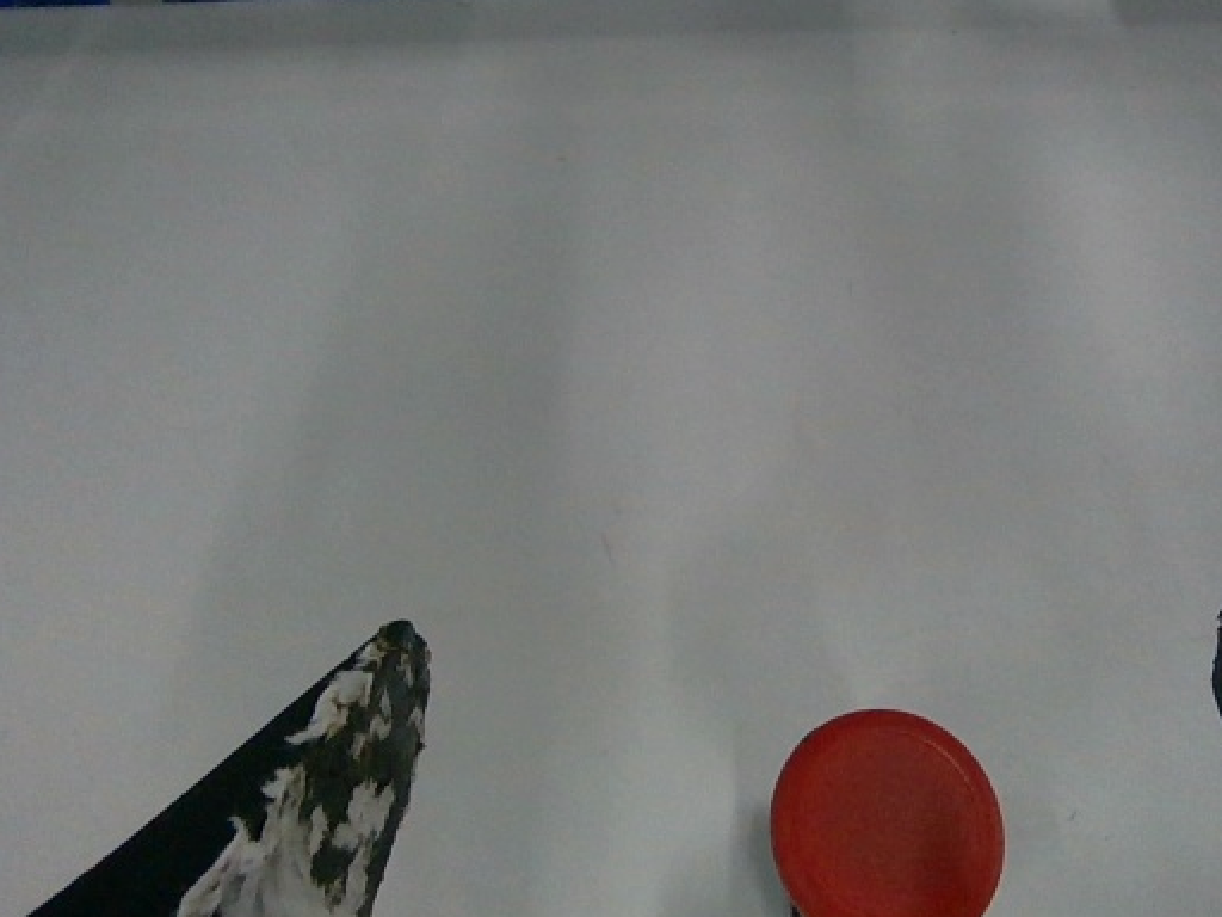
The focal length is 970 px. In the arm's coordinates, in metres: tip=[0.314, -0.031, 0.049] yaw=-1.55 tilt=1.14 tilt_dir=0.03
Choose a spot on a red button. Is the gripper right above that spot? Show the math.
Red button: pixel (886, 832)
Going straight down, the gripper lands at: (813, 812)
Offset right in the picture ≈ 0.012 m
Offset up in the picture ≈ -0.003 m
Picture right, in the arm's axes = (cos(yaw), sin(yaw)) = (cos(-1.55), sin(-1.55)) = (0.021, -1.000)
Picture up, in the arm's axes = (-sin(yaw), cos(yaw)) = (1.000, 0.021)
Move = offset right * picture right + offset up * picture up = 0.012 * (0.021, -1.000) + (-0.003) * (1.000, 0.021) = (-0.003, -0.012) m
New position = tip + move = (0.314, -0.031) + (-0.003, -0.012) = (0.311, -0.043) m
Distance to move = sqrt((-0.003)^2 + (-0.012)^2) = 0.012 m
Lined up (within 0.02 m)? 0.012 < 0.02, so yes
